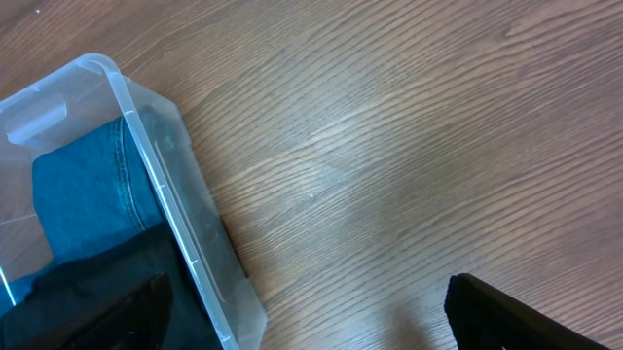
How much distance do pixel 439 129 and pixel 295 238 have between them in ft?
0.77

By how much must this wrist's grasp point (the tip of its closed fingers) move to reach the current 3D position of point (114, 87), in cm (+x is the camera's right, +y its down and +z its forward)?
(-19.1, -12.1, 21.4)

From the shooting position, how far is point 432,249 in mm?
402

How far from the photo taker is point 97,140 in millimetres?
382

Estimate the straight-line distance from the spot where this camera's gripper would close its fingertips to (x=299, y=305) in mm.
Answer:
366

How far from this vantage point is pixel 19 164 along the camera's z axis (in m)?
0.41

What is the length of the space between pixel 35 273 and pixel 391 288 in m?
0.47

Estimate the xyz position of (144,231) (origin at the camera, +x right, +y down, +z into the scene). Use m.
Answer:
(-0.195, 0.069, 0.374)

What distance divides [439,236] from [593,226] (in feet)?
0.58

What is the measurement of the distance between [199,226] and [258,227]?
0.09 m

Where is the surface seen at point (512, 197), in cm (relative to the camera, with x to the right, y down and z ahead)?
(25.1, 3.0, 38.6)

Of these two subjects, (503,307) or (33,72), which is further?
(33,72)

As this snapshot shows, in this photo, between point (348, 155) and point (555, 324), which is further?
point (348, 155)

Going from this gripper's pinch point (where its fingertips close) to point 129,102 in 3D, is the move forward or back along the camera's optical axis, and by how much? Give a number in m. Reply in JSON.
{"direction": "forward", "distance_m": 0.217}

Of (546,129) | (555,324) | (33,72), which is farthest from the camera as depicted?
(33,72)

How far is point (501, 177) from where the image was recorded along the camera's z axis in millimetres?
387

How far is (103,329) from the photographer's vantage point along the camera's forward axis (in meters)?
0.06

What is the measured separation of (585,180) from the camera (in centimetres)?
37.3

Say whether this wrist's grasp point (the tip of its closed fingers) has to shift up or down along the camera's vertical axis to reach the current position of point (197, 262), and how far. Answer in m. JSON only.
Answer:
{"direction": "down", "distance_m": 0.052}

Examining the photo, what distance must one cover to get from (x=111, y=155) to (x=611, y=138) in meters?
0.59

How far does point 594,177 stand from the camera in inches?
14.63

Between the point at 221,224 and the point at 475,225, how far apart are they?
1.092 ft

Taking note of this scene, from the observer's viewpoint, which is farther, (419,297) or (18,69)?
(18,69)

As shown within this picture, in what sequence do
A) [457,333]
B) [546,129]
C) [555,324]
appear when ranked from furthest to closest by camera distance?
1. [546,129]
2. [457,333]
3. [555,324]

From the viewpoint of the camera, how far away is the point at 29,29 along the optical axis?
1.561 ft

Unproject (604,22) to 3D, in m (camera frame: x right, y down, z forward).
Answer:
(0.343, -0.175, 0.364)

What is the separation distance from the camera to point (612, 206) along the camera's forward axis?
370mm
